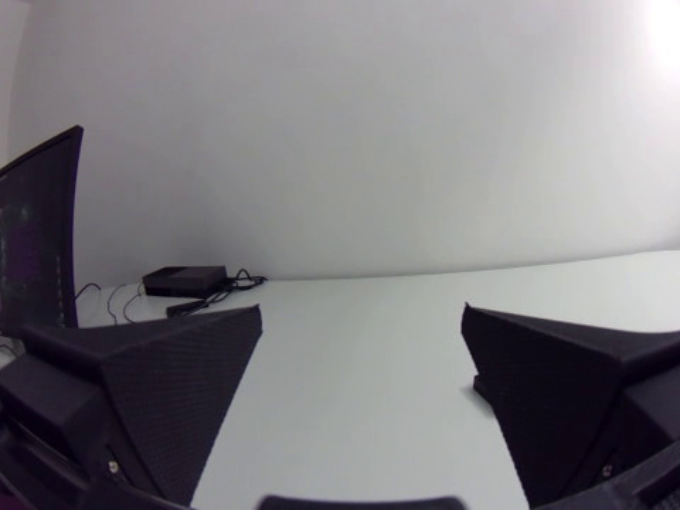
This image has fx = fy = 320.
What's the distance to the spot at pixel (302, 48) from the camera position?
a: 45.3 centimetres b: 69.2 centimetres c: 105.8 centimetres d: 161.6 centimetres
b: 69.2 centimetres
Which is at less depth: the spot at pixel (247, 89) or the spot at pixel (531, 313)?
a: the spot at pixel (247, 89) b: the spot at pixel (531, 313)
b: the spot at pixel (531, 313)
Need depth of the black box seen at (184, 278) from the camera.
a: 156.9 centimetres b: 77.2 centimetres c: 318.8 centimetres
b: 77.2 centimetres
